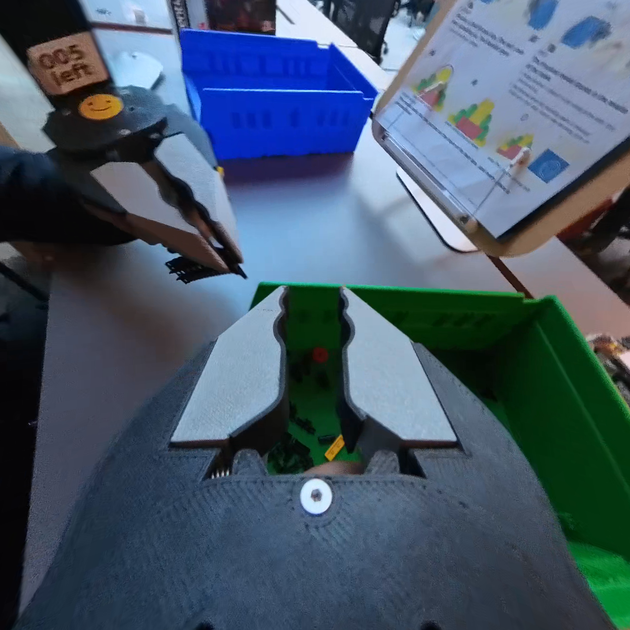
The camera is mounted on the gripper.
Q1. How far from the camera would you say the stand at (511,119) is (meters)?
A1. 0.316 m

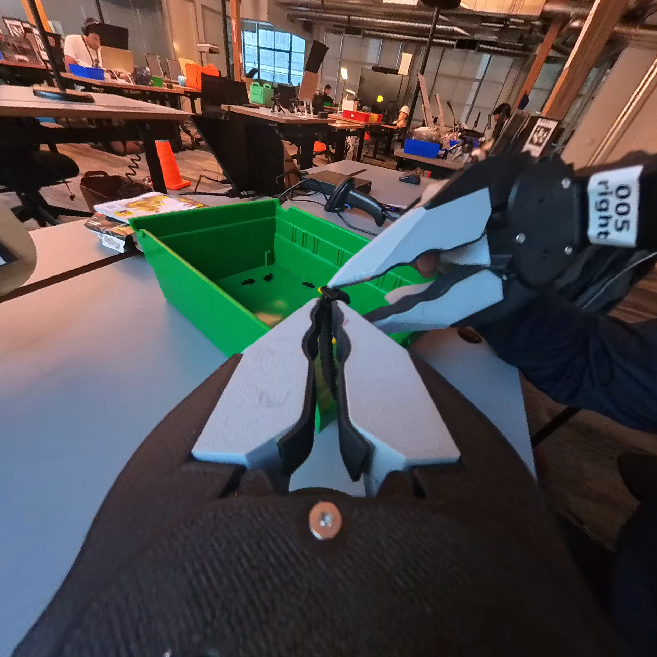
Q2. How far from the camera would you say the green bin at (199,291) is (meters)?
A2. 0.254 m

